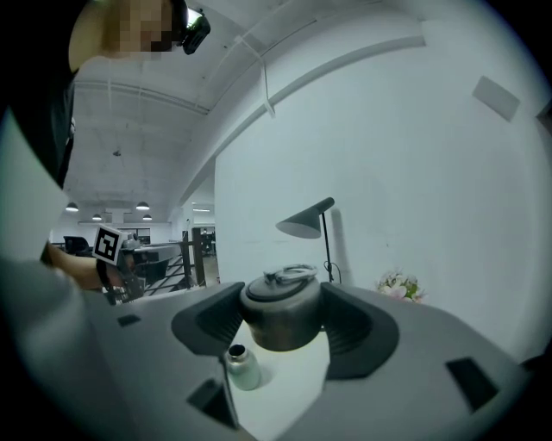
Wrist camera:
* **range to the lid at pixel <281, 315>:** 77 millimetres
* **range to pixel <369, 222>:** 486 millimetres
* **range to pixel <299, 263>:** 697 millimetres
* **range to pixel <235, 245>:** 1151 millimetres
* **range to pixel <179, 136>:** 2706 millimetres
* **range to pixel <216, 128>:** 1659 millimetres
